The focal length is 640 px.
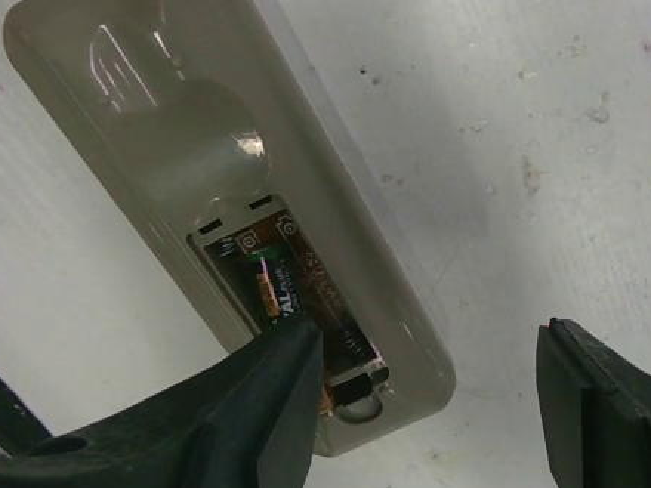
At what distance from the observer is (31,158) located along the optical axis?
0.168m

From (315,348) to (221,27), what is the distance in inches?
2.79

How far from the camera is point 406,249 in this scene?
0.172 meters

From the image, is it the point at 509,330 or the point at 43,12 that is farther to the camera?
the point at 509,330

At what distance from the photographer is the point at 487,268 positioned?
17.3cm

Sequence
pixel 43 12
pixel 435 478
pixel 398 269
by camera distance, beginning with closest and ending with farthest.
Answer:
pixel 43 12 → pixel 398 269 → pixel 435 478

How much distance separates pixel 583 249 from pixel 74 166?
5.21 inches

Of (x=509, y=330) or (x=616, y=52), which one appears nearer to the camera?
(x=616, y=52)

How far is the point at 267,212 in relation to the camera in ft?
0.483

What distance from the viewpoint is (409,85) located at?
0.506 feet

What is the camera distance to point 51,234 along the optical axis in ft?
0.579

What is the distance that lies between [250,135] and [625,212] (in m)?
0.100

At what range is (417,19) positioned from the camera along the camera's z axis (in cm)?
14.8

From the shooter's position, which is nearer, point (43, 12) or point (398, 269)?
point (43, 12)

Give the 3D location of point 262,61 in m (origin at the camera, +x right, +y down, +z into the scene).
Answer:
(-0.012, -0.038, 0.139)

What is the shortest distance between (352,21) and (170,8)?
0.040 m

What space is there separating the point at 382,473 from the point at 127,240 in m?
0.106

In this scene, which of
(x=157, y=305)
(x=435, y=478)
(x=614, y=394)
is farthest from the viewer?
(x=435, y=478)

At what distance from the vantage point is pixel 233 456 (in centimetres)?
9.1

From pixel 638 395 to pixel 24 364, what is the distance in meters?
0.166

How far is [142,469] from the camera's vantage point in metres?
0.065

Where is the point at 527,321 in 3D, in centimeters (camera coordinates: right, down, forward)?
(5.9, 2.3, 18.0)

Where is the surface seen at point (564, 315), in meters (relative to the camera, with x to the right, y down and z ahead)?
(0.069, 0.021, 0.178)
